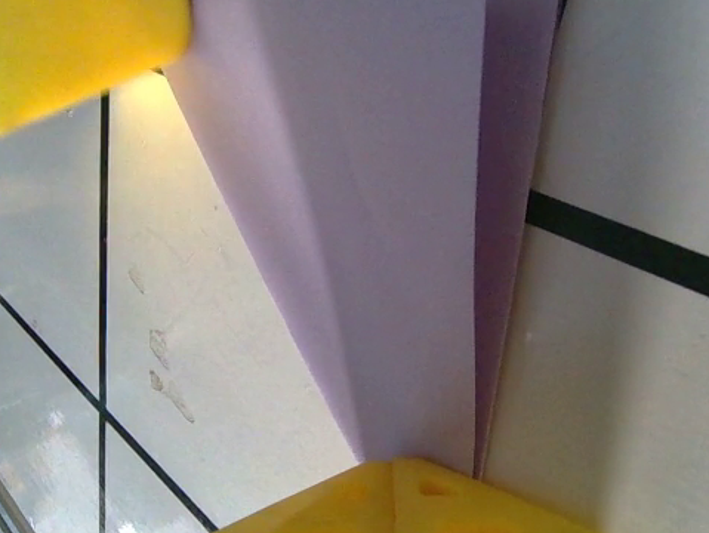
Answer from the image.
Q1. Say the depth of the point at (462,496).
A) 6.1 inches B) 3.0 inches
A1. B) 3.0 inches

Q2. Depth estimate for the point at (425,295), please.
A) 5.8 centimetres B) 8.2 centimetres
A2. B) 8.2 centimetres

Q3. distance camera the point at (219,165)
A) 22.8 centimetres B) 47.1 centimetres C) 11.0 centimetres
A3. C) 11.0 centimetres

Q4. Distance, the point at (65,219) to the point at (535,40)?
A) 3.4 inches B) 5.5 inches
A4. B) 5.5 inches

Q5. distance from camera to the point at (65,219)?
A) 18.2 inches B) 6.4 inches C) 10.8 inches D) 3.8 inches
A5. B) 6.4 inches

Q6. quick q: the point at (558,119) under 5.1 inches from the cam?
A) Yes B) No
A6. A) Yes

